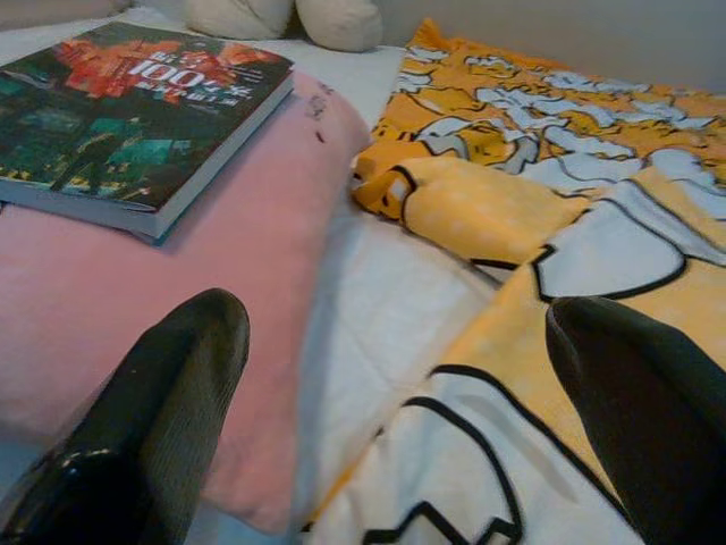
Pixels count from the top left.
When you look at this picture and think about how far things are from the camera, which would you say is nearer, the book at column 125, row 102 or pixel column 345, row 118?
book at column 125, row 102
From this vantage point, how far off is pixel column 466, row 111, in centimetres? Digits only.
70.7
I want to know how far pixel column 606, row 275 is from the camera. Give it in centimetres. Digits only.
29.1
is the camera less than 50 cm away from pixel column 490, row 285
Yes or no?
yes
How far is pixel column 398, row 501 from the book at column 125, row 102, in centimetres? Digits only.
26.0
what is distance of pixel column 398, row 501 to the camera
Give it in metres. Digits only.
0.219
